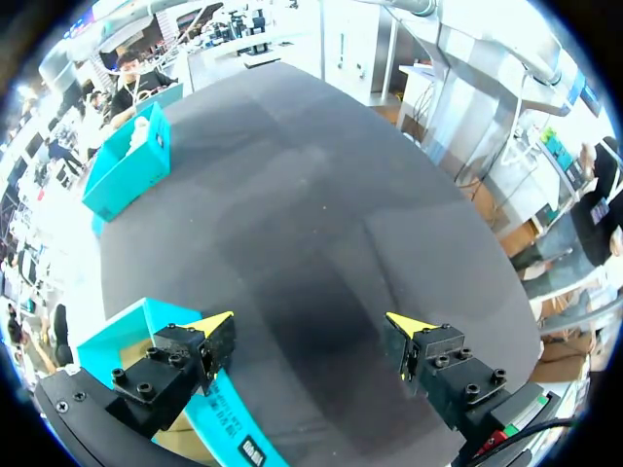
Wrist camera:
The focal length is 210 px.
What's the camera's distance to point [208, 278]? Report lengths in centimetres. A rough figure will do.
Approximately 35cm.
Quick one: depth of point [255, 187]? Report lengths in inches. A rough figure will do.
Its depth is about 17in.
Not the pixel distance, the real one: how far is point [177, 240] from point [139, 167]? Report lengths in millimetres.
Best guess: 262mm.
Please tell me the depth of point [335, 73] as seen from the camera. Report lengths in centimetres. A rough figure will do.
The depth is 218cm.
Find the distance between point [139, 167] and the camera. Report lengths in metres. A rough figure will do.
Close to 0.39m.
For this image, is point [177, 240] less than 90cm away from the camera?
yes
